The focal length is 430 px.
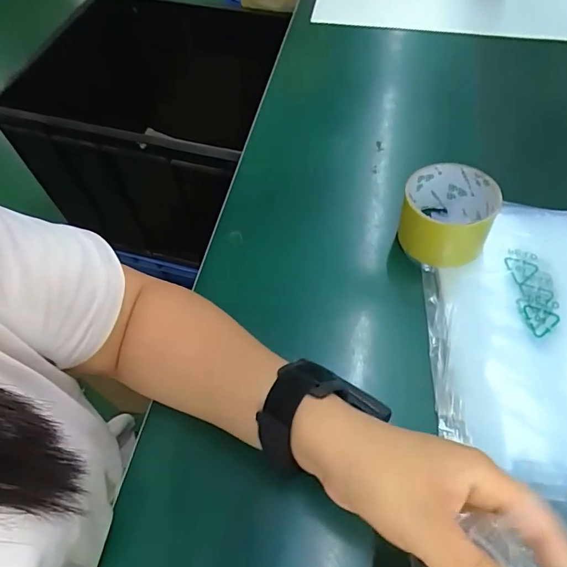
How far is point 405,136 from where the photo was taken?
2.491 ft

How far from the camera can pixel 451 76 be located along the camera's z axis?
2.098 ft

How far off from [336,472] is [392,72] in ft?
2.109

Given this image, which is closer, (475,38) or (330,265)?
(475,38)

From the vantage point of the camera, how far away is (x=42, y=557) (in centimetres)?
20.2

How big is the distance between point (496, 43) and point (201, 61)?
2.269ft

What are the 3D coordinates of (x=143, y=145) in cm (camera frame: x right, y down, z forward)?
(-21.7, -21.4, 66.2)

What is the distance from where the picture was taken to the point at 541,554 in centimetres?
19.0

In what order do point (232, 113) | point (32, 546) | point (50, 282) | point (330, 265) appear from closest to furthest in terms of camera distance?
point (32, 546) < point (50, 282) < point (330, 265) < point (232, 113)

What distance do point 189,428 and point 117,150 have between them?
514 mm

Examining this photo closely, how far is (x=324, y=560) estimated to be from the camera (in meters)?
0.338

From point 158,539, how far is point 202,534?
3.5cm

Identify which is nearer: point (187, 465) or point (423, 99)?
point (187, 465)

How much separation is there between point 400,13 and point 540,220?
0.649 m

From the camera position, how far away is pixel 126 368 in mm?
320

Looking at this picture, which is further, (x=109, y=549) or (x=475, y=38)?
(x=475, y=38)

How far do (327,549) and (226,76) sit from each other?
1.004m

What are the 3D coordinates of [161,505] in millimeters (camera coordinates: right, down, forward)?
(-101, 183, 352)

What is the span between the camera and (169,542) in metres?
0.346

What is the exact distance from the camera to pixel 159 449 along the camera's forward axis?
355 millimetres

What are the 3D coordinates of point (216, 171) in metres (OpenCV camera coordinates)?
(-0.106, -0.179, 0.684)

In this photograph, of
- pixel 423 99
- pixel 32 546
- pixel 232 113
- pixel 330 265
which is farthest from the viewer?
pixel 232 113

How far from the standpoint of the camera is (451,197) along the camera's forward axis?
427mm
